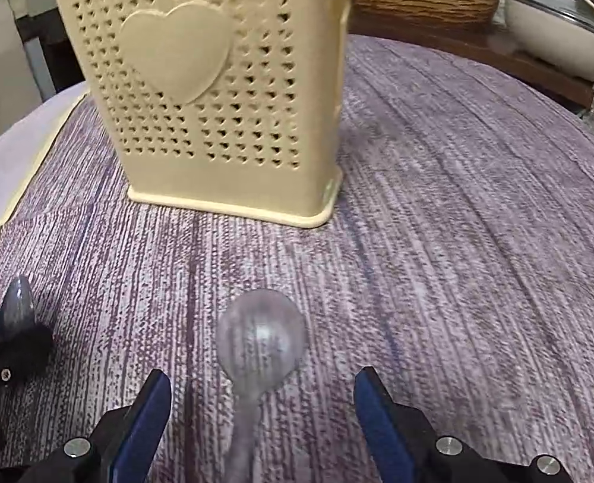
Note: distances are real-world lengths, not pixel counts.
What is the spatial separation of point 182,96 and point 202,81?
15 mm

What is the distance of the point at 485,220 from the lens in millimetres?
199

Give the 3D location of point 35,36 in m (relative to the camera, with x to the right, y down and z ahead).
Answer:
(-0.671, -0.581, 0.678)

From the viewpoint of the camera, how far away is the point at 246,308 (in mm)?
141

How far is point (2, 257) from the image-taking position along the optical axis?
188 millimetres

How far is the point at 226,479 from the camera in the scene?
4.13 inches

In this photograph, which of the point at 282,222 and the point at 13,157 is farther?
the point at 13,157

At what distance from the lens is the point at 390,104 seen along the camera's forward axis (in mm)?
313

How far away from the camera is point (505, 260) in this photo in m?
0.177

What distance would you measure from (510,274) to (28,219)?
1.021 ft

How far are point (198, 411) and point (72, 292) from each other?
0.328 ft

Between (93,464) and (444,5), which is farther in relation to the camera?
(444,5)

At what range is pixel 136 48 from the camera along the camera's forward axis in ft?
0.457

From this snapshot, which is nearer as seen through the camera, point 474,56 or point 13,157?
point 13,157

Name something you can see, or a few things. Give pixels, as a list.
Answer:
- clear spoon [261, 345]

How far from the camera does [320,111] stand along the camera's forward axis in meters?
0.151

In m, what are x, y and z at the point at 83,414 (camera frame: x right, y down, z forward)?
(-0.087, 0.070, 0.119)

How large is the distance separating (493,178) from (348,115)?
0.129 meters
